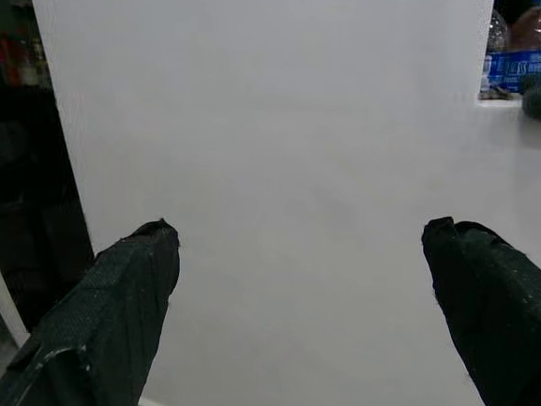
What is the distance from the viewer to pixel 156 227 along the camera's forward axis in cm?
9.9

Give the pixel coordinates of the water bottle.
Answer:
(533,53)

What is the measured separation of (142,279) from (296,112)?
0.458m

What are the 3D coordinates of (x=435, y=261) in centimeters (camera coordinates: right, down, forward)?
(4.2, 1.5, 9.7)

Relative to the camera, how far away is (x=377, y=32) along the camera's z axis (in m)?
0.433

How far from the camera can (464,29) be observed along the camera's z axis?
400mm

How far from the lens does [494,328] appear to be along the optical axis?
7.4 cm

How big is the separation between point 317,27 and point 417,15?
11.4cm

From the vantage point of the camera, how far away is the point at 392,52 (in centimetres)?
43.5

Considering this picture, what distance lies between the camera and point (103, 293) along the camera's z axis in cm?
6.8

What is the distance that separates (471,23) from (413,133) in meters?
0.128

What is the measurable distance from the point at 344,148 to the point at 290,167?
0.085 m

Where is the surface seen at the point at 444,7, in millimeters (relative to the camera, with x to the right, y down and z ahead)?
(185, -208, 399)

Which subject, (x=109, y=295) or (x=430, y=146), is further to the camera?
(x=430, y=146)

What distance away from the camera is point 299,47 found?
47.7 centimetres

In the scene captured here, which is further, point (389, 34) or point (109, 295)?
point (389, 34)

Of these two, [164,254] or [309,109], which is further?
[309,109]

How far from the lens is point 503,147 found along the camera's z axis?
42.4 centimetres
